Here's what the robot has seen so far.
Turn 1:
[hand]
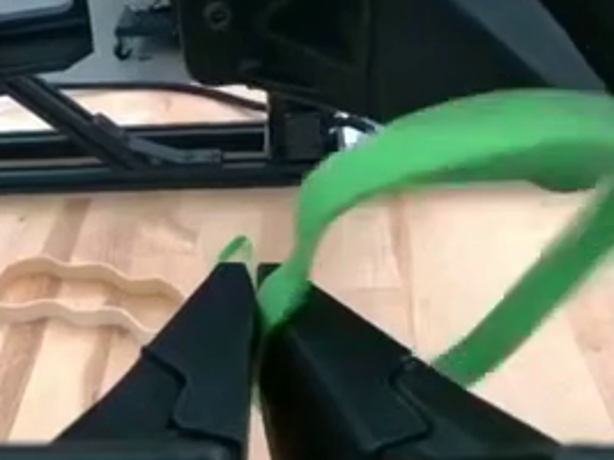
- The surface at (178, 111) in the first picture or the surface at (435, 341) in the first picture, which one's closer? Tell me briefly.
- The surface at (435, 341) in the first picture.
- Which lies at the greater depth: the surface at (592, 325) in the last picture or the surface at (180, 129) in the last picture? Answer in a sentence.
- The surface at (180, 129) in the last picture, it's more distant.
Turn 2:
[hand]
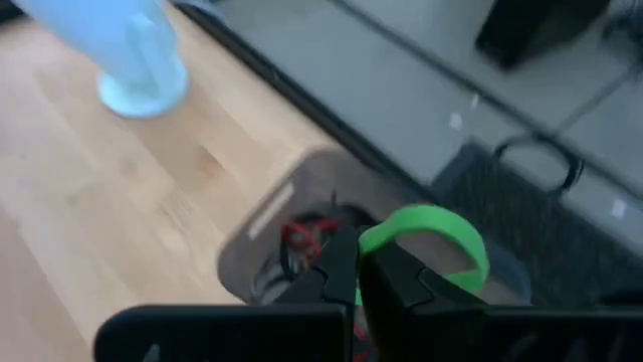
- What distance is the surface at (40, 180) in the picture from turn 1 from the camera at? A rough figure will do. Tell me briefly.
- 594 mm, roughly.
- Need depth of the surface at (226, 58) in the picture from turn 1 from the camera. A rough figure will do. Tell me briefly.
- 135 mm, roughly.
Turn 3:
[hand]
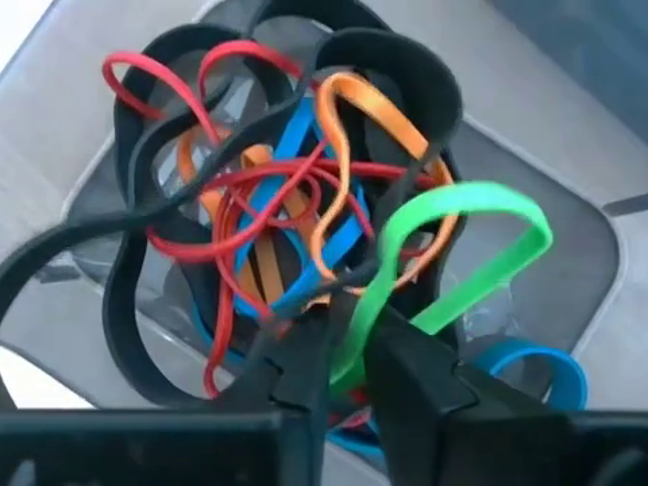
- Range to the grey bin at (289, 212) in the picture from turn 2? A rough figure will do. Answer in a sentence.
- Its depth is about 296 mm.
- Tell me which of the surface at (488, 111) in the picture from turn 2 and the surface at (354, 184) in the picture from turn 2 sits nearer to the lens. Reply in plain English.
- Going with the surface at (354, 184) in the picture from turn 2.
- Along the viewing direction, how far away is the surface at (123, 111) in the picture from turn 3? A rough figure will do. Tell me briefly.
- Maybe 133 mm.
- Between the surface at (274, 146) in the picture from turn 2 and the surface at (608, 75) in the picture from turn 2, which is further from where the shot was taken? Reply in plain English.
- The surface at (608, 75) in the picture from turn 2, by depth.
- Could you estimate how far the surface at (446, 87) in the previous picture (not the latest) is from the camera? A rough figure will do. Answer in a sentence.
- The surface at (446, 87) in the previous picture (not the latest) sits about 1555 mm away.
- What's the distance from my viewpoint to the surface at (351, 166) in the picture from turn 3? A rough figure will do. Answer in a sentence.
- The depth is 124 mm.
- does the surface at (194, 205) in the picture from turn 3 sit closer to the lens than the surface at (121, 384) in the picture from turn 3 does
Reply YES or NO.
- YES
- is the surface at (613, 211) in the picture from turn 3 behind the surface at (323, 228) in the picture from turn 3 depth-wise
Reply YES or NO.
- YES
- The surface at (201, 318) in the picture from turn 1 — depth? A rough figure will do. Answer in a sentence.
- The camera is 85 mm from the surface at (201, 318) in the picture from turn 1.
